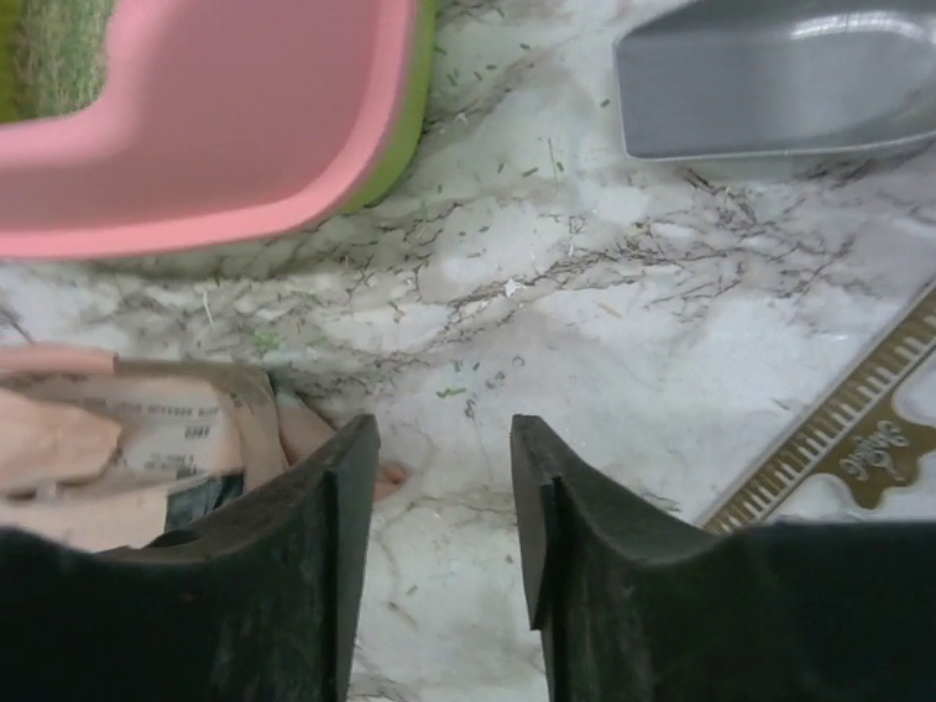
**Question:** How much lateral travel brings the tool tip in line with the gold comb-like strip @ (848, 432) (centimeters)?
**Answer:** right 16.1 cm

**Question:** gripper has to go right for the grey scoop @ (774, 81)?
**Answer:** yes

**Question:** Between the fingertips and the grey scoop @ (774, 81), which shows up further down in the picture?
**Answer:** the fingertips

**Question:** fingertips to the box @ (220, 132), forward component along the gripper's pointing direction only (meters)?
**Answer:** roughly 0.098 m

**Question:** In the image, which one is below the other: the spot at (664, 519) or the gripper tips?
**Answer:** the spot at (664, 519)

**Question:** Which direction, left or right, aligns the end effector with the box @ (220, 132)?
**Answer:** left

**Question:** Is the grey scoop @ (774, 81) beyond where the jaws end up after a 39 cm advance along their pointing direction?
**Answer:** no

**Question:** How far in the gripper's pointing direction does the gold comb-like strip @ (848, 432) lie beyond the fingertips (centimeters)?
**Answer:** roughly 3.9 cm

